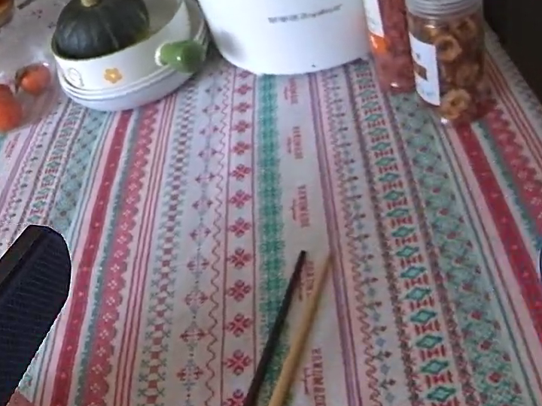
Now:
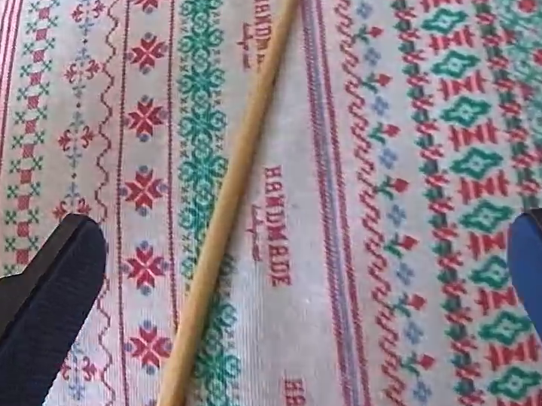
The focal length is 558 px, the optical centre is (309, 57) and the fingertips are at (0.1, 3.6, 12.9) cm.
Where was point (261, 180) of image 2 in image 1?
[309, 355]
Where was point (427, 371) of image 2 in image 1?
out of view
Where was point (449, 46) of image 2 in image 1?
[415, 285]
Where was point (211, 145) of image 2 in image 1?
[279, 339]
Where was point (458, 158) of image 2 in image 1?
[419, 339]
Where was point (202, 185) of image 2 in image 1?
[274, 358]
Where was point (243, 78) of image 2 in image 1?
[298, 304]
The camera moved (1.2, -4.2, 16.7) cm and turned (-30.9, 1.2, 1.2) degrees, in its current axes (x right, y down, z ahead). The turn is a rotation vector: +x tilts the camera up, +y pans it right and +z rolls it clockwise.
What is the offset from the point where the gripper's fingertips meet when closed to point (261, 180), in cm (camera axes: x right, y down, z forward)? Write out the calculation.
In image 1: (309, 355)
Lens distortion: too large to triangulate
Depth by eye ≈ 18.6 cm
Right of the camera = (x − centre x) × depth / focal length = (261 − 309) × 18.6 / 558 = -1.6 cm
Down from the camera = (y − centre y) × depth / focal length = (180 − 57) × 18.6 / 558 = 4.1 cm
From the fingertips = (right, down, depth) − fingertips = (-1.6, 4.1, 18.6) − (0.1, 3.6, 12.9) = (-1.7, 0.5, 5.7) cm
Between the fingers? no
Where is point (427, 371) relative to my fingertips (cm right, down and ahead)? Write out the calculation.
In image 1: out of view, so can't triangulate
Depth by eye ≈ 14.7 cm
Right of the camera ≈ 3.6 cm
Down from the camera ≈ 9.6 cm
From the fingertips = (right, down, depth) − fingertips = (3.6, 9.6, 14.7) − (0.1, 3.6, 12.9) = (3.5, 6.0, 1.8) cm
Between the fingers? no
